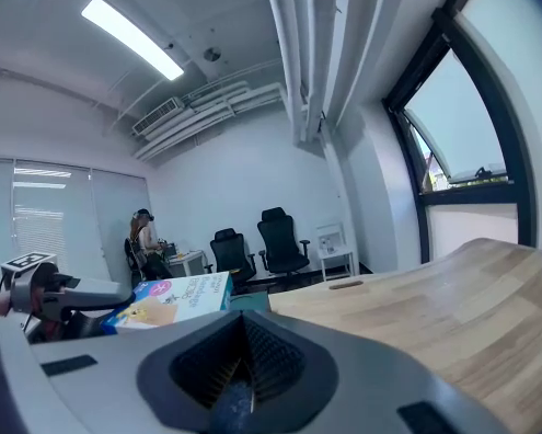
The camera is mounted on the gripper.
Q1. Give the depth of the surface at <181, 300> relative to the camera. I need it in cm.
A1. 13.7 cm

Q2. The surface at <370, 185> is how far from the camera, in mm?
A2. 1579 mm

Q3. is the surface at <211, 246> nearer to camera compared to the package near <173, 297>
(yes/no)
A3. no

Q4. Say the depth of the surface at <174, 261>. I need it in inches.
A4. 82.8 in

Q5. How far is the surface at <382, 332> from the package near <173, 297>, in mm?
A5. 398 mm

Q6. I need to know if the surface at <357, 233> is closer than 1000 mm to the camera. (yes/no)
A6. no

